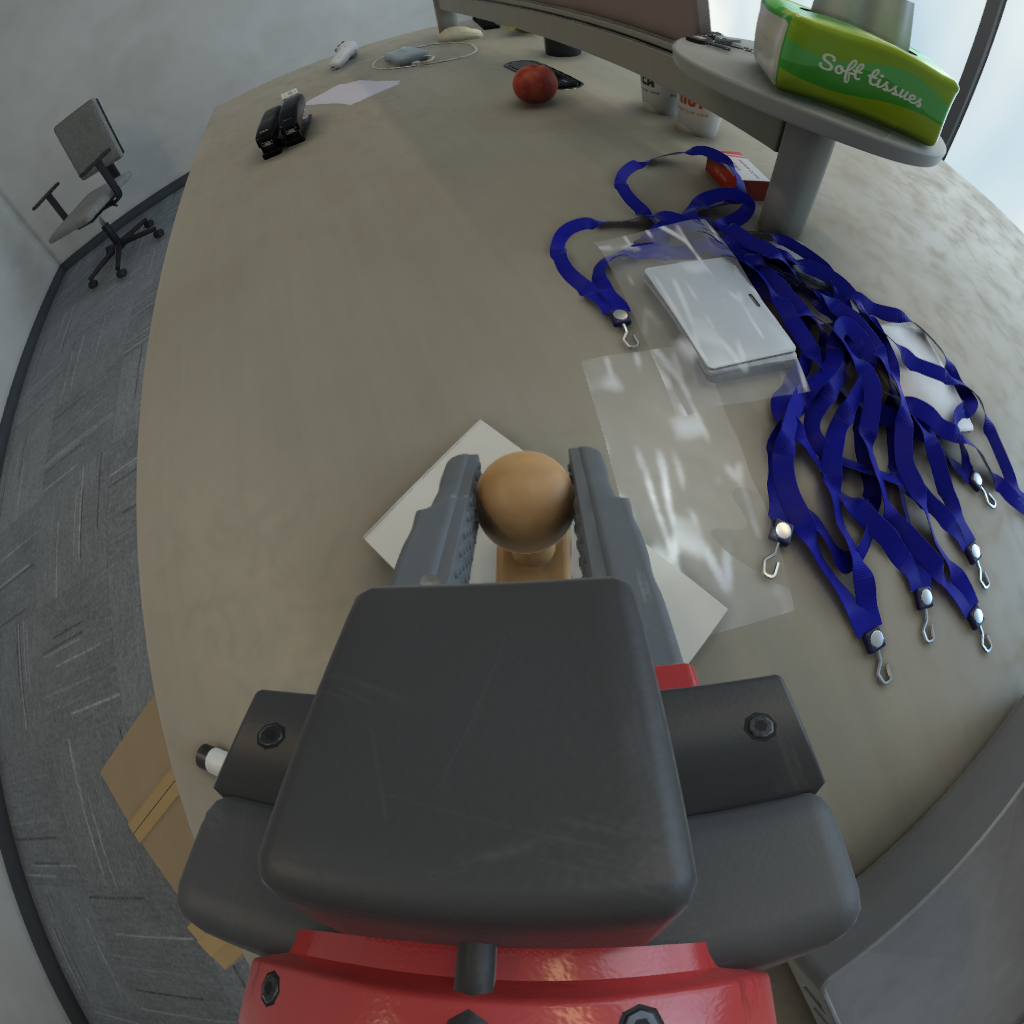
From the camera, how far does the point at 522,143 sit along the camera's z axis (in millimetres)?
444

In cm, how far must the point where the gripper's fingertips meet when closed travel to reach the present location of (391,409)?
17.4

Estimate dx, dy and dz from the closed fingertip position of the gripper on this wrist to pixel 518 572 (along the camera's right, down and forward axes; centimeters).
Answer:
(-0.2, 3.8, 2.0)

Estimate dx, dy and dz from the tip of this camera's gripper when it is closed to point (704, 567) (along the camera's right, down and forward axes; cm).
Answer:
(10.2, 4.5, 8.4)

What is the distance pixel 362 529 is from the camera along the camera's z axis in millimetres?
279

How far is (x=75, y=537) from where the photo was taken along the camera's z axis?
47.26 inches

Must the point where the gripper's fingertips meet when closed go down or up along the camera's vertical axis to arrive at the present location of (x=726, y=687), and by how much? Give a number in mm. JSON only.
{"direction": "down", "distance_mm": 38}

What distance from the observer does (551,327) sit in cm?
32.4

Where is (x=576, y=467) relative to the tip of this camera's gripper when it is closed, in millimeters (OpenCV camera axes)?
(15, 0, -20)

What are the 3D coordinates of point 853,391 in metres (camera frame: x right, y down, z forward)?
(0.237, -0.084, 0.269)

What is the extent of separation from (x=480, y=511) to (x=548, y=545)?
0.075 ft

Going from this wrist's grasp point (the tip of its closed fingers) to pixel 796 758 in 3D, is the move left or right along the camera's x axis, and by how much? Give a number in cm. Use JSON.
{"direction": "right", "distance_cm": 3.1}

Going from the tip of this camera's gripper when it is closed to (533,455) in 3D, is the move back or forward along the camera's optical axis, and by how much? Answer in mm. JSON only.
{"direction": "back", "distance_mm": 24}

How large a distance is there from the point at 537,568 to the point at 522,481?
0.201 ft

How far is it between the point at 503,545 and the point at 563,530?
19mm

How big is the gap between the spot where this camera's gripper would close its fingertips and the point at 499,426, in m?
0.135

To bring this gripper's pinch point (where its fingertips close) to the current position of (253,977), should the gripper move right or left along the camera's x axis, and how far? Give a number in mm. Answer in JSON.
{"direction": "left", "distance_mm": 31}

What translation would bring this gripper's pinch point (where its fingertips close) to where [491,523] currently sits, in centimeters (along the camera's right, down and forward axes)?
(-1.1, 1.7, -2.8)

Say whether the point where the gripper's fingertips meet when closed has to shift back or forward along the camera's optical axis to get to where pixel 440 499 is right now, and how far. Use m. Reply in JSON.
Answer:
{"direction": "back", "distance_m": 0.031}

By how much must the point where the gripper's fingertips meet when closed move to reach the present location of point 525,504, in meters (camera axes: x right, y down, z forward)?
(-0.001, 0.012, -0.032)
